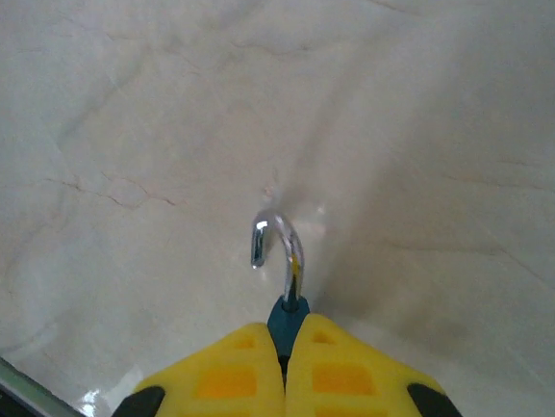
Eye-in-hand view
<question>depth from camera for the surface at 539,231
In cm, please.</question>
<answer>The depth is 7.4 centimeters.</answer>
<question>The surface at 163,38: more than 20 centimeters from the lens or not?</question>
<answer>No.</answer>
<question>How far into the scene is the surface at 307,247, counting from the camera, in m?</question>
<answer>That's 0.104 meters.</answer>
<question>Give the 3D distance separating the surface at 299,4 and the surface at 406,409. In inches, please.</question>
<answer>Roughly 3.2 inches.</answer>
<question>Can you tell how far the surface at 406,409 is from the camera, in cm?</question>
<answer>About 5.6 centimeters from the camera.</answer>
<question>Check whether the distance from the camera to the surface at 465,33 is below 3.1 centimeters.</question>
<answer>No.</answer>
